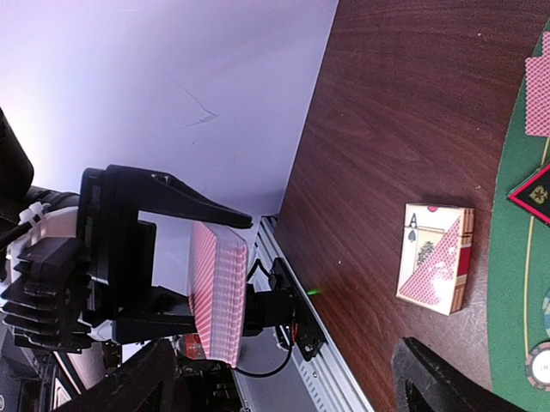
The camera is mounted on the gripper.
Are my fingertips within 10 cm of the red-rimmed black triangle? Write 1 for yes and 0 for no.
0
